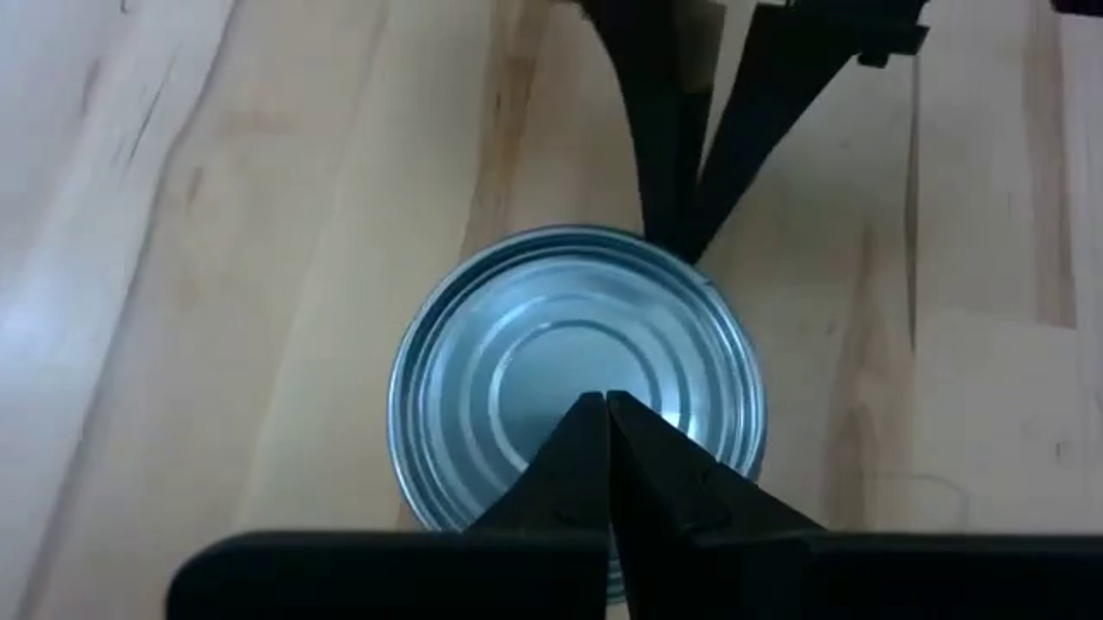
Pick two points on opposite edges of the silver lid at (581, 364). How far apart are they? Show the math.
Physical size ≈ 8.1 cm
Endpoints: (388, 399), (742, 335)
Size in the image = sqrt((742 - 388)^2 + (399 - 335)^2) = 360 px
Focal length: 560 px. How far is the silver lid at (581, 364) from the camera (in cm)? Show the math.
Depth = focal length * physical size / size in the image = 560 * 8.1 / 360 = 12.6 cm
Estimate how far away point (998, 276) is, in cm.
15.8
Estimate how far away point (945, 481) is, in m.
0.14
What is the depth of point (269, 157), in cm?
17.7
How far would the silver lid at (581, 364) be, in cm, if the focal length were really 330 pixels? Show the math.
Depth = focal length * physical size / size in the image = 330 * 8.1 / 360 = 7.4 cm
